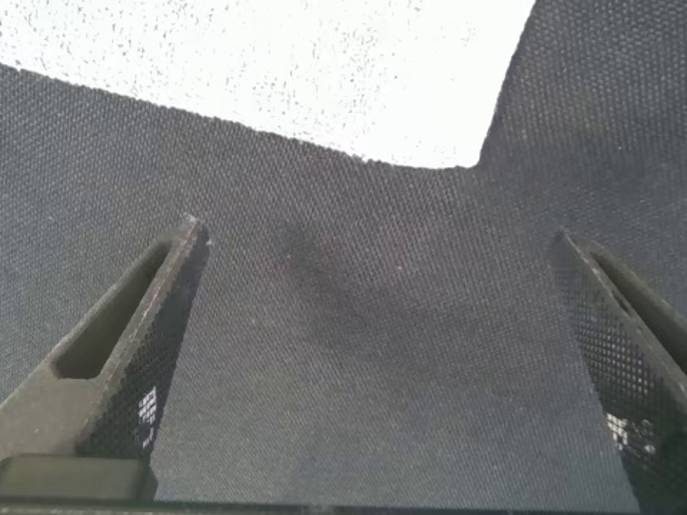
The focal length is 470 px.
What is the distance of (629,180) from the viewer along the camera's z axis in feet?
0.499

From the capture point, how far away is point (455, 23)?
133 millimetres

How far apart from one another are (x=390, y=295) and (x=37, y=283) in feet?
0.453

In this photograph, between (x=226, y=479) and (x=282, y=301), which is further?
(x=226, y=479)

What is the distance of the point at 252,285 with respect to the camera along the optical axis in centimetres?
17.7

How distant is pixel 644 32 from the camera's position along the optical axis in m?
0.133

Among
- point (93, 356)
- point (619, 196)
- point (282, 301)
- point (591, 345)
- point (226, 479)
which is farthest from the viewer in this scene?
point (226, 479)

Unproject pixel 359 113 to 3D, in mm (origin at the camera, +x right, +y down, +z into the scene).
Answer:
(5, -45, 146)

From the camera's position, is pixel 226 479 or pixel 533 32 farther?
pixel 226 479

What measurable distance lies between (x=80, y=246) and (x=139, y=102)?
62mm

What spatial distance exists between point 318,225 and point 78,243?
0.298ft

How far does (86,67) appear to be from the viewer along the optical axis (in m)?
0.142

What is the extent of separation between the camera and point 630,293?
0.337 feet

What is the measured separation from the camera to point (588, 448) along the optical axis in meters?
0.204

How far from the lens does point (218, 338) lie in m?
0.188

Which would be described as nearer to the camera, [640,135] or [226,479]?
[640,135]

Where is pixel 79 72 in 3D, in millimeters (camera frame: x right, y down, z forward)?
(-82, -58, 143)

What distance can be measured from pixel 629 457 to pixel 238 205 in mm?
131

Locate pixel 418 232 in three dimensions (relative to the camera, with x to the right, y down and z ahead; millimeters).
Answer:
(26, -9, 164)

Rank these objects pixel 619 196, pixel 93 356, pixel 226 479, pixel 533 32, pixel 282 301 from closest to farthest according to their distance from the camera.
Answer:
pixel 93 356 < pixel 533 32 < pixel 619 196 < pixel 282 301 < pixel 226 479

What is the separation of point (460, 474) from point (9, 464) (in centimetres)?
19.5

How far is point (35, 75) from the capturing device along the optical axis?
0.477 ft

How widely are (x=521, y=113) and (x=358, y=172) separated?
0.177 ft
